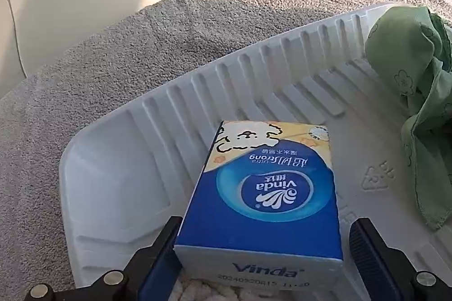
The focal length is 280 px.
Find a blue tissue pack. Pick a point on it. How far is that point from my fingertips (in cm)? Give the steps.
Where the fingertips would meet: at (267, 222), depth ≈ 13.1 cm
Blue tissue pack: at (261, 217), depth ≈ 8.7 cm
Ahead = object depth - fingertip depth = 8.7 - 13.1 = -4.4 cm
Right of the fingertips ≈ -0.2 cm
Down from the fingertips ≈ -1.3 cm
Straight-line distance = √(ahead² + right² + down²) = √((-4.4)² + (-0.2)² + (-1.3)²) = 4.6 cm
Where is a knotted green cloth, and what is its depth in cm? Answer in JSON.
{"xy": [411, 52], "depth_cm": 11.6}
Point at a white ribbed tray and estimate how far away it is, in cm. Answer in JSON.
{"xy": [131, 168], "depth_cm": 15.0}
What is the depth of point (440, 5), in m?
0.243
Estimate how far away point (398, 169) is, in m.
0.138
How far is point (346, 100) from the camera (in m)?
0.167
